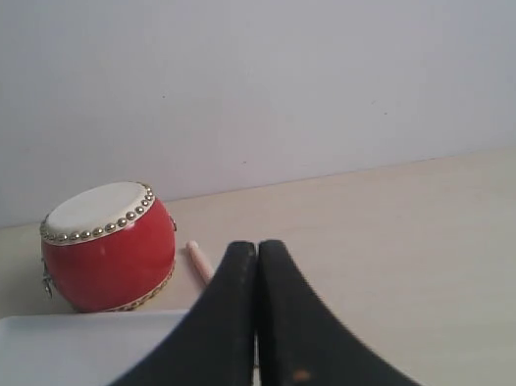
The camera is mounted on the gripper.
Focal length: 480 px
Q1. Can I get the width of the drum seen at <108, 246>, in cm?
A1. Roughly 14.2 cm

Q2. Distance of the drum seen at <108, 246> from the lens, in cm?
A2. Roughly 49.4 cm

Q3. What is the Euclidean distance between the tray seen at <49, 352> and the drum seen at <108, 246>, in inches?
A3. Roughly 4.5 in

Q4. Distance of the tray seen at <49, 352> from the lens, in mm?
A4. Roughly 478 mm

